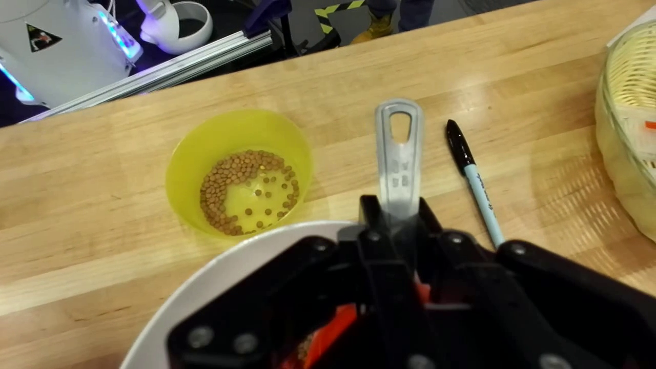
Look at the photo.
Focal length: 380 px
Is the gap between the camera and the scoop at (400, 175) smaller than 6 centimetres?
no
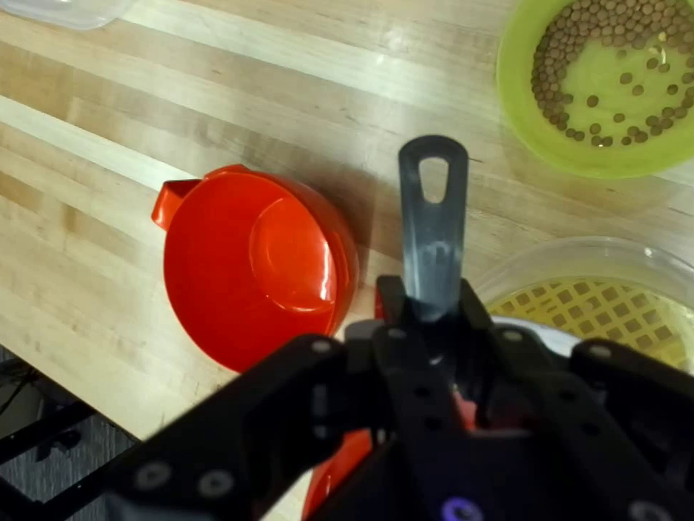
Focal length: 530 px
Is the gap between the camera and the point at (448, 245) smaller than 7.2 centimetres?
no
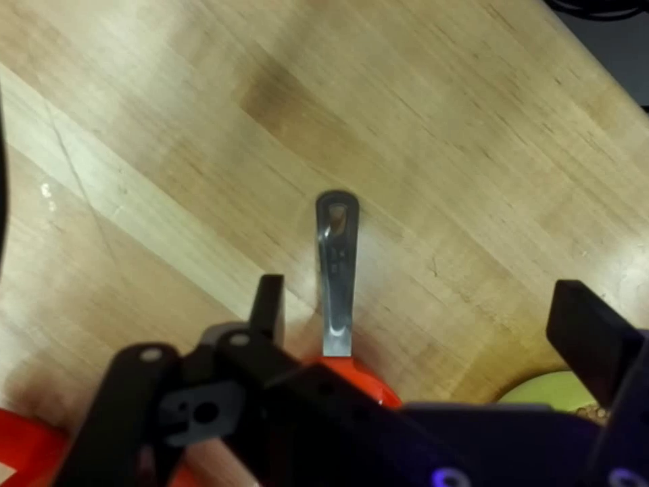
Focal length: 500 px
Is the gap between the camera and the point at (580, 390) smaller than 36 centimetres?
yes
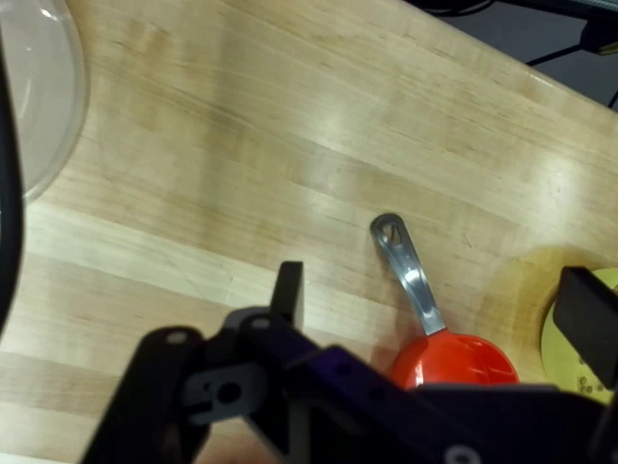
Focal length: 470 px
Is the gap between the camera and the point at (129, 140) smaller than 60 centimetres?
yes
